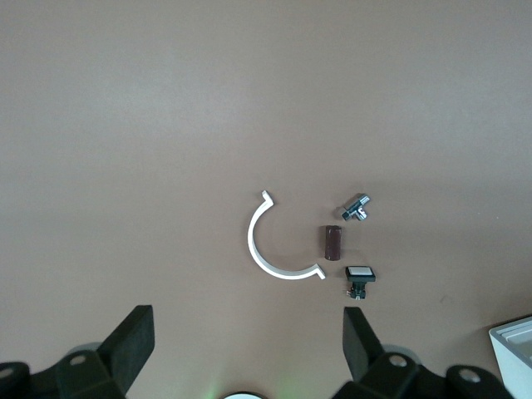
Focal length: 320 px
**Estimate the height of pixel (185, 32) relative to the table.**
0.0 cm

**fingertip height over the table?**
44.7 cm

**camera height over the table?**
59.5 cm

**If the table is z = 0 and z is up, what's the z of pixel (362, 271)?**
2.0 cm

